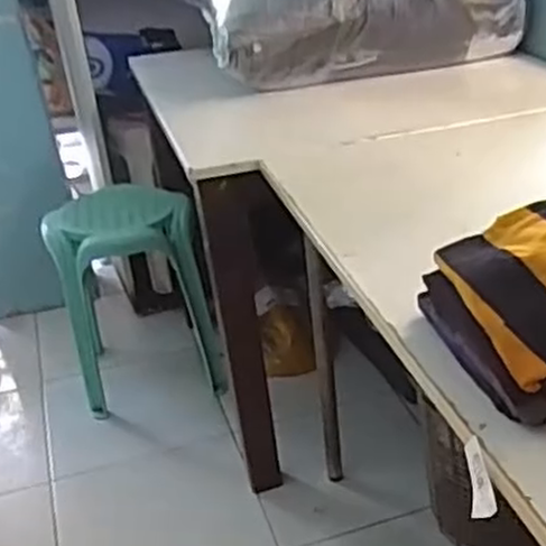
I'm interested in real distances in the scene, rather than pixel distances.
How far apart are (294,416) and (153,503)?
474 millimetres

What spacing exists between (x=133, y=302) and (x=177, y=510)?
2.158 ft

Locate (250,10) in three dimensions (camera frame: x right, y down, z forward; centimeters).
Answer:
(-3.3, -45.3, 150.6)

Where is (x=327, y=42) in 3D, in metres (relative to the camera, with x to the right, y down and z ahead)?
(0.107, -0.418, 1.554)

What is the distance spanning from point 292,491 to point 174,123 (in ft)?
2.631

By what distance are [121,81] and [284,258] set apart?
0.581 m

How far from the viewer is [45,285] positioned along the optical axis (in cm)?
233.6

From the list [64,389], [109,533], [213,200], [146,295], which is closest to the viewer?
[213,200]

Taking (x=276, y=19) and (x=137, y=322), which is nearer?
(x=276, y=19)

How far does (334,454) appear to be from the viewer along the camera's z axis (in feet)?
5.247

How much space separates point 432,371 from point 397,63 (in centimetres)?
96.9

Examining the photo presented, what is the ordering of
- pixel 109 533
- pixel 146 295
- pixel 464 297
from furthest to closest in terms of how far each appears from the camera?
pixel 146 295 > pixel 109 533 > pixel 464 297

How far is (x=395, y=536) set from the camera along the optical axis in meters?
1.448

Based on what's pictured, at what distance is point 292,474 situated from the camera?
5.268 ft

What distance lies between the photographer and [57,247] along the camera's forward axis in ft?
5.865

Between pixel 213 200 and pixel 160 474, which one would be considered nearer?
pixel 213 200

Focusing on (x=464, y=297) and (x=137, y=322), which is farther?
(x=137, y=322)

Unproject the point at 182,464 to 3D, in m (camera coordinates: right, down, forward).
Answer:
(-0.218, 0.463, 1.919)

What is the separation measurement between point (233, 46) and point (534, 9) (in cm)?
60.9

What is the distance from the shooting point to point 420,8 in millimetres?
1544

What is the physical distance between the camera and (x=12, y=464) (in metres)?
1.835

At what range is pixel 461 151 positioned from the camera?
4.023ft

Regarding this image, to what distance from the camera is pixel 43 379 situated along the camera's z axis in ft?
6.706
